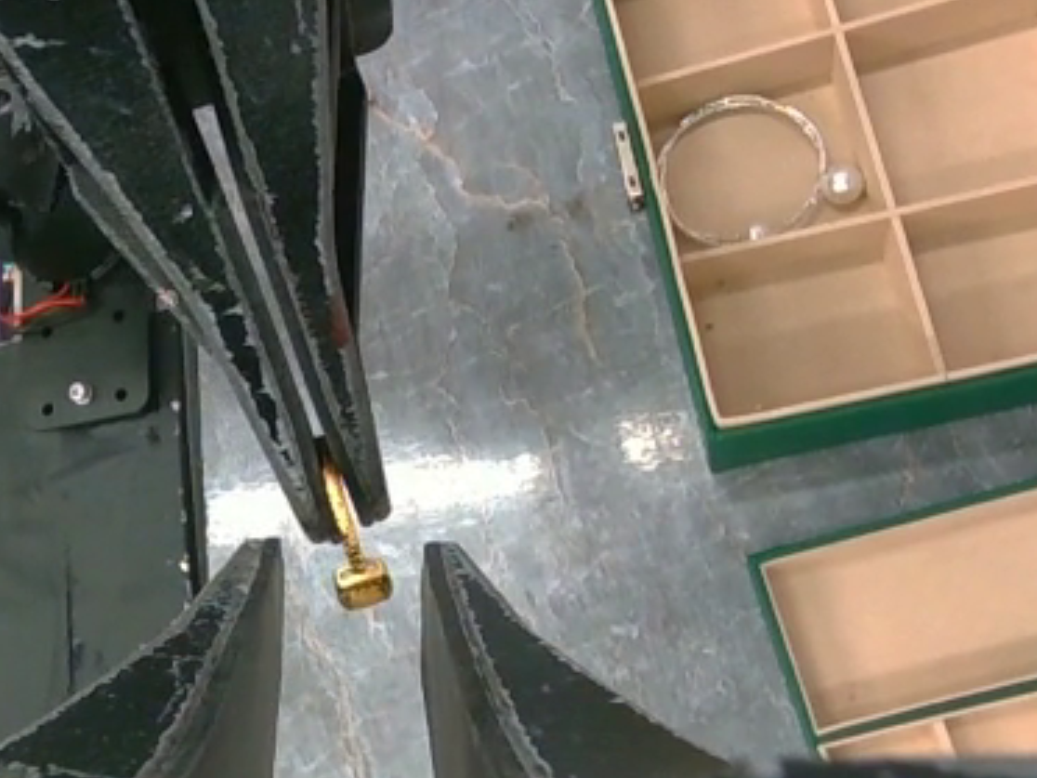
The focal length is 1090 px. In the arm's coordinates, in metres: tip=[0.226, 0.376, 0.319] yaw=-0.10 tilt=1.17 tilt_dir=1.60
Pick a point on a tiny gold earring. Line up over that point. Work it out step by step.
Tiny gold earring: at (363, 575)
Going straight down, the gripper lands at: (356, 569)
Error right in the image ≈ 0.001 m
Error up in the image ≈ -0.001 m
Image right, in the arm's axes = (cos(yaw), sin(yaw)) = (cos(-0.10), sin(-0.10)) = (0.995, -0.100)
Image up, in the arm's axes = (-sin(yaw), cos(yaw)) = (0.100, 0.995)
Move = error right · image right + error up · image up = 0.001 · (0.995, -0.100) + (-0.001) · (0.100, 0.995) = (0.001, -0.001) m
Goal = tip + move = (0.226, 0.376) + (0.001, -0.001) = (0.227, 0.375) m
Length of the move = √(0.001² + (-0.001)²) = 0.001 m
Lined up already (within 0.02 m)? 0.001 < 0.02, so yes
